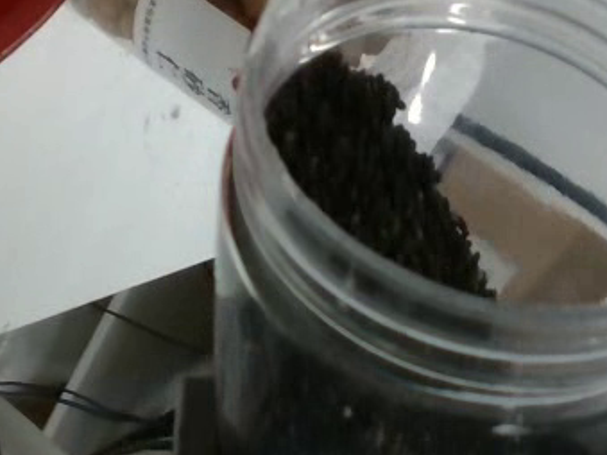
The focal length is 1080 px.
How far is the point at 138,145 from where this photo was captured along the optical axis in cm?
46.2

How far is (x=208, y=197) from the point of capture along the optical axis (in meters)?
0.560

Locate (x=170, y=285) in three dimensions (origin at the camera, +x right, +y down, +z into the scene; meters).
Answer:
(-0.174, 0.076, 1.412)

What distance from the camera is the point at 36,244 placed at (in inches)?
17.19

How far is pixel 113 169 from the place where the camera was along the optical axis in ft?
1.493

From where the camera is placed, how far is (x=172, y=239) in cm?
55.6

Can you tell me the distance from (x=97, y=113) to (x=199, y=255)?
192mm

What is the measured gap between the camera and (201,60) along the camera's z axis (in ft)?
1.081

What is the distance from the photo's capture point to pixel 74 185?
435 mm

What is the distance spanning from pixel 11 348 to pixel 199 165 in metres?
1.131

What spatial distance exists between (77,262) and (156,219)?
57 mm

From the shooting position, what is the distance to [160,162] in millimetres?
488

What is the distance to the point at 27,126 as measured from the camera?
1.256ft

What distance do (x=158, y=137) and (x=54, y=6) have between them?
0.225 m

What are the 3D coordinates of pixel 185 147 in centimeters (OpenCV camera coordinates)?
(-5.5, -3.7, 50.2)

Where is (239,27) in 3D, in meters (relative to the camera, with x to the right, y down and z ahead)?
(-0.019, -0.058, 0.320)
